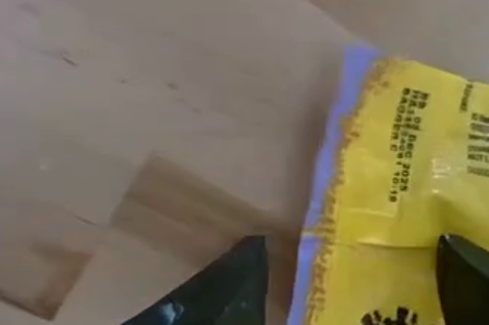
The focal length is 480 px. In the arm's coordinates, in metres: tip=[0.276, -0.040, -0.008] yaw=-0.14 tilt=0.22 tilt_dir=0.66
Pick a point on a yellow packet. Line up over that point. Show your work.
Yellow packet: pixel (456, 155)
Spot straight below the gripper: (363, 262)
Gap right in the picture ~ 0.021 m
Gap up in the picture ~ 0.024 m
Picture right, in the arm's axes = (cos(yaw), sin(yaw)) = (cos(-0.14), sin(-0.14)) = (0.990, -0.140)
Picture up, in the arm's axes = (-sin(yaw), cos(yaw)) = (0.140, 0.990)
Move = gap right * picture right + gap up * picture up = 0.021 * (0.990, -0.140) + 0.024 * (0.140, 0.990) = (0.024, 0.021) m
Target = tip + move = (0.276, -0.040) + (0.024, 0.021) = (0.300, -0.019) m
Distance to move = sqrt(0.024**2 + 0.021**2) = 0.032 m
Lined up to begin with (within 0.02 m)? 0.032 >= 0.02, so no
